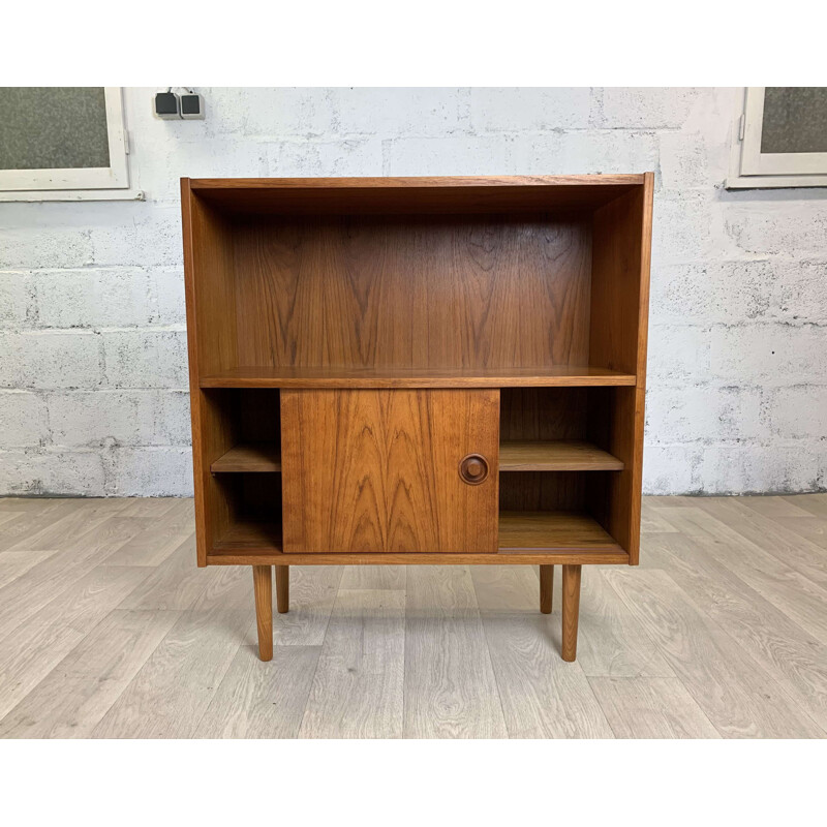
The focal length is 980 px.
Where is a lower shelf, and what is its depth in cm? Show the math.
Location: (514, 546)
Edges: (207, 555), (616, 543)
Size in pixels = √((616 - 207)² + (555 - 543)²) = 409 px
Real size ≈ 85.0 cm
Distance = focal length × real size / size in pixels = 980 × 85.0 / 409 = 203.7 cm
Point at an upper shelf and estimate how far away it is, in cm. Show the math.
Location: (414, 377)
Edges: (203, 377), (634, 377)
Size in pixels = 634 - 203 = 431 px
Real size ≈ 85.0 cm
Distance = focal length × real size / size in pixels = 980 × 85.0 / 431 = 193.3 cm
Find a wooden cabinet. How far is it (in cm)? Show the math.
Location: (418, 372)
Edges: (190, 376), (641, 372)
Size in pixels = √((641 - 190)² + (376 - 372)²) = 451 px
Real size ≈ 96.4 cm
Distance = focal length × real size / size in pixels = 980 × 96.4 / 451 = 209.5 cm
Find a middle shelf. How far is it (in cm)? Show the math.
Location: (508, 458)
Edges: (210, 467), (616, 458)
Size in pixels = √((616 - 210)² + (467 - 458)²) = 406 px
Real size ≈ 85.0 cm
Distance = focal length × real size / size in pixels = 980 × 85.0 / 406 = 205.2 cm
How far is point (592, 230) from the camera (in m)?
2.179
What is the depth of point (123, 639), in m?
2.225
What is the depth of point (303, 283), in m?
2.202
